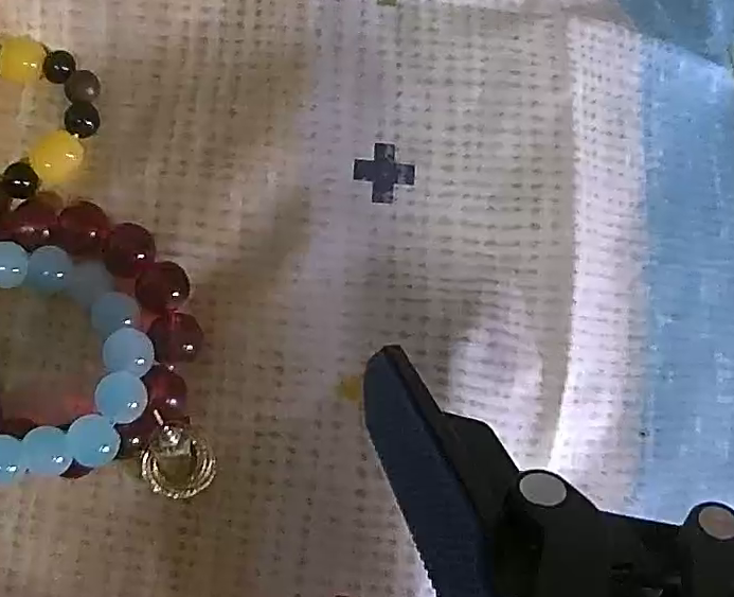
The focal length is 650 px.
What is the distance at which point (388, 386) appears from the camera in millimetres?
117

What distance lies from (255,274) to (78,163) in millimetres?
55

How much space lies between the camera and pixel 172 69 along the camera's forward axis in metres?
0.16

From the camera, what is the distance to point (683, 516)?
6.67 inches

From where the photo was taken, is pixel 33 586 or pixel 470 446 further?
pixel 33 586

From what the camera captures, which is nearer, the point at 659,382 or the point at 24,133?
the point at 24,133

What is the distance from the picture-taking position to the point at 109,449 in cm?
12.9

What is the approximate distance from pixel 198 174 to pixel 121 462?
0.07m

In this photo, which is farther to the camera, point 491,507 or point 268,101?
point 268,101

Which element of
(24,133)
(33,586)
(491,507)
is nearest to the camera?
(491,507)

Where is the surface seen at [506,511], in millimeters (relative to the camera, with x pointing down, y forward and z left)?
(29, 86, -20)

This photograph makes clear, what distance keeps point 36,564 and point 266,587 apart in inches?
2.17

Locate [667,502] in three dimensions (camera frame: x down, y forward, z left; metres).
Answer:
(0.060, 0.169, -0.090)

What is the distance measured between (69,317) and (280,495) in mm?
67

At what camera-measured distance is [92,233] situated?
14.7 cm

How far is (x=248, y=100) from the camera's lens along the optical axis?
164 mm

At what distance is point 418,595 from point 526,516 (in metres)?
0.07

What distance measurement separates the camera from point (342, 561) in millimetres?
145

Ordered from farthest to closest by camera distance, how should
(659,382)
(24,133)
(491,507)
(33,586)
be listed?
(659,382) → (24,133) → (33,586) → (491,507)

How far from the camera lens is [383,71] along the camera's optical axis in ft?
0.56

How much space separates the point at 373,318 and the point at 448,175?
1.70 inches

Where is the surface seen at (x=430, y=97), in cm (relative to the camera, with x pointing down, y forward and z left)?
(-5.4, 17.2, -1.9)

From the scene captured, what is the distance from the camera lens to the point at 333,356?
15.6cm
